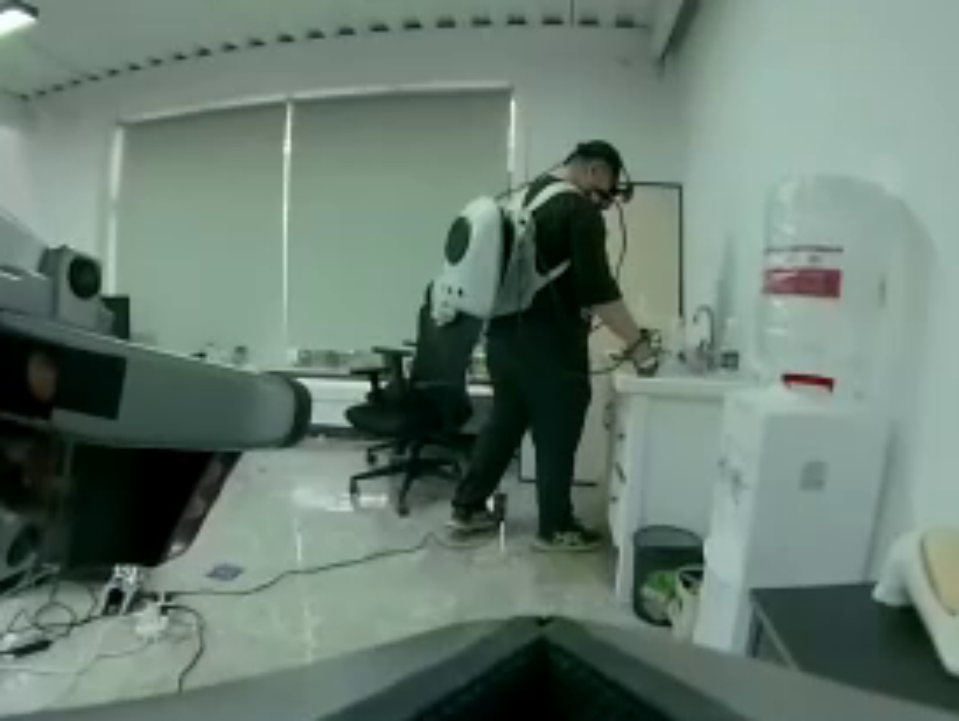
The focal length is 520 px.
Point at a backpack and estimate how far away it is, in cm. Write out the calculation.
Location: (491, 274)
Opposite edges: (495, 197), (510, 312)
Size in the image = √((510 − 495)² + (312 − 197)²) = 116 px
Actual size ≈ 41.4 cm
Distance from the camera = focal length × actual size ÷ size in the image = 520 × 41.4 ÷ 116 = 185.6 cm
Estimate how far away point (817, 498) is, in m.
0.928
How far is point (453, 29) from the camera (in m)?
3.229
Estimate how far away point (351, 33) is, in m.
3.227
